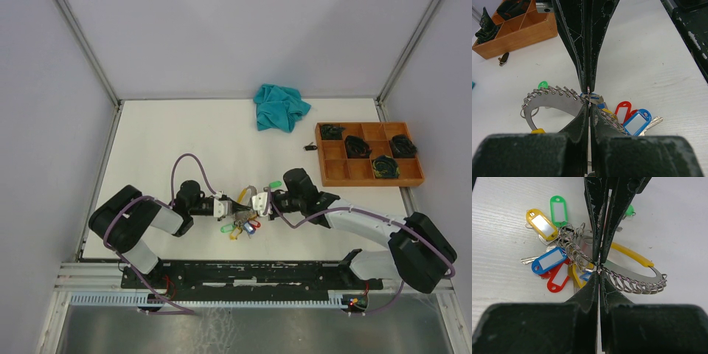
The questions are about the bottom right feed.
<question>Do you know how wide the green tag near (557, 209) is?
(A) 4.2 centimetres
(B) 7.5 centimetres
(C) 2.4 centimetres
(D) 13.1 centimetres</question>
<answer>C</answer>
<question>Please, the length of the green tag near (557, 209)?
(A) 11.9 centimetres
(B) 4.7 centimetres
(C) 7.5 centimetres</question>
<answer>B</answer>
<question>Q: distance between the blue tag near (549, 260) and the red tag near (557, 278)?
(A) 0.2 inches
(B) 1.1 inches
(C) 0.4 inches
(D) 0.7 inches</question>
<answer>B</answer>
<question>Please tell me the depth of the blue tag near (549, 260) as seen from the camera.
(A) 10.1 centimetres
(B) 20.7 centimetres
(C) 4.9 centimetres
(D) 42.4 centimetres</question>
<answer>B</answer>
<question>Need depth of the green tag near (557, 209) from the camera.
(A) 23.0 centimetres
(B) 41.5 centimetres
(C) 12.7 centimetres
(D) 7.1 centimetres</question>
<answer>A</answer>
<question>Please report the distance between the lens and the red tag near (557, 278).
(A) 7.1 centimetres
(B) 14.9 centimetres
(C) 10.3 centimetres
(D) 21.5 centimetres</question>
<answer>D</answer>
